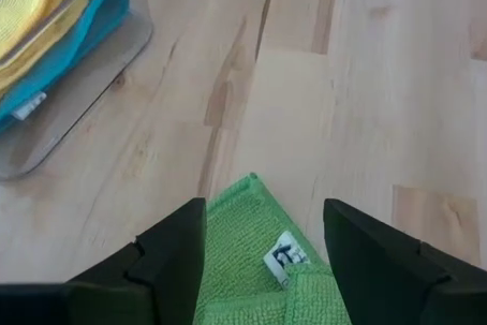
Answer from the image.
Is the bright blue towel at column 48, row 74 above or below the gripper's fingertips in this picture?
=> above
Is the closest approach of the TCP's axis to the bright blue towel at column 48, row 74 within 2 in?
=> nope
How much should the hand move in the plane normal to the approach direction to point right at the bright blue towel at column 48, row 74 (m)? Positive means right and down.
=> (-0.122, -0.029)
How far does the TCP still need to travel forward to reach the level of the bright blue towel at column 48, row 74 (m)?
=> 0.115
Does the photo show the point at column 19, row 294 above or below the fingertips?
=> below
